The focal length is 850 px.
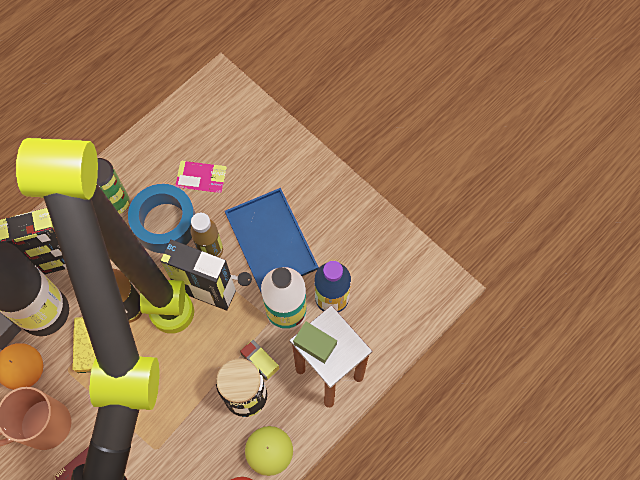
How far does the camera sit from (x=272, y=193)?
5.008 ft

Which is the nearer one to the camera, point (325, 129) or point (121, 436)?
point (121, 436)

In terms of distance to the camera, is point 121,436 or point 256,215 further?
point 256,215

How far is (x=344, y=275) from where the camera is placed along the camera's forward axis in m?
1.349

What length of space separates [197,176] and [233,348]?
329 millimetres

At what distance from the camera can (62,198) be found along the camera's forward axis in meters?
0.818

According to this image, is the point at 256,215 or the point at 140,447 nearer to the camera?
the point at 140,447

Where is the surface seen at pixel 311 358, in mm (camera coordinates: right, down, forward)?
(-12, 172, 1225)

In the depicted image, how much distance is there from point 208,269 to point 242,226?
8.51 inches

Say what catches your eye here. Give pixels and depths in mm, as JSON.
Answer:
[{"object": "tray", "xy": [270, 236], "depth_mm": 1505}, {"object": "box", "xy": [260, 359], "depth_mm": 1401}]

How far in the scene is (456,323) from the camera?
2351 mm

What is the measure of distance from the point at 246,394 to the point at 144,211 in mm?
418

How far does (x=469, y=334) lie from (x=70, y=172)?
1.702 metres

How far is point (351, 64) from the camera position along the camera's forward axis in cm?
263.9

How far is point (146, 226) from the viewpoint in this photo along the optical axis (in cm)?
151.5

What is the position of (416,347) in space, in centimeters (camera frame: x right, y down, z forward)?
(16.4, 18.3, 143.8)

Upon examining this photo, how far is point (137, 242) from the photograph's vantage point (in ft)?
3.552

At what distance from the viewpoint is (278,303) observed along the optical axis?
4.309ft
